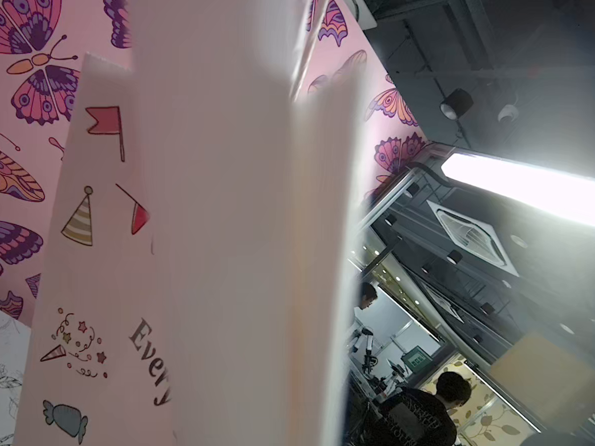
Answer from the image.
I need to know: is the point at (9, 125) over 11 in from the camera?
Yes.
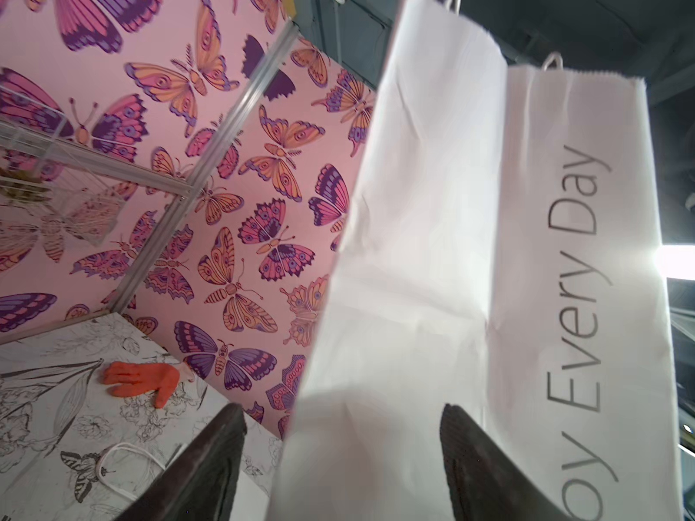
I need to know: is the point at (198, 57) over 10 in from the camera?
Yes.
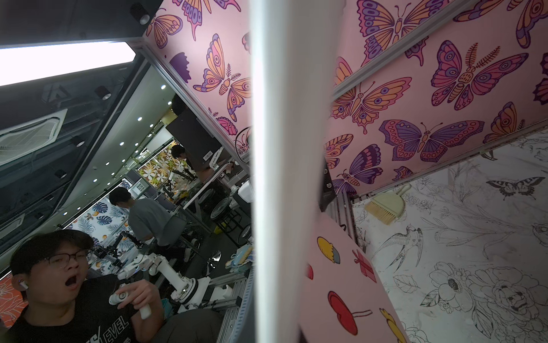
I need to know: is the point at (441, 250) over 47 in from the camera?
No.
